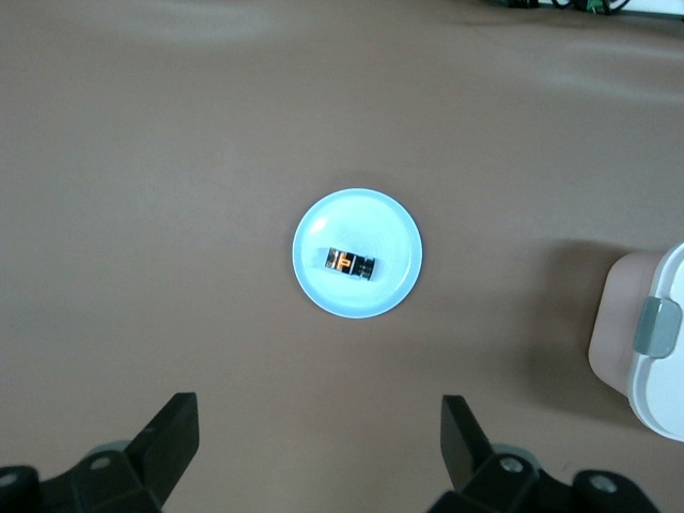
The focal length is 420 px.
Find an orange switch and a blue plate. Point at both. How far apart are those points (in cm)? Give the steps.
Orange switch: at (352, 262), depth ≈ 57.6 cm
Blue plate: at (385, 227), depth ≈ 60.6 cm
Difference in the image plane ≈ 7.1 cm
Depth difference = 60.6 - 57.6 = 3.0 cm
Total distance = √(difference in the image plane² + depth difference²) = √(7.1² + 3.0²) = 7.7 cm
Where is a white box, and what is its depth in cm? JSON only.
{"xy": [663, 364], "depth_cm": 45.6}
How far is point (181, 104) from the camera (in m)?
0.611
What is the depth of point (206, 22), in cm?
60.6
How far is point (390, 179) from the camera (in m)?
0.609
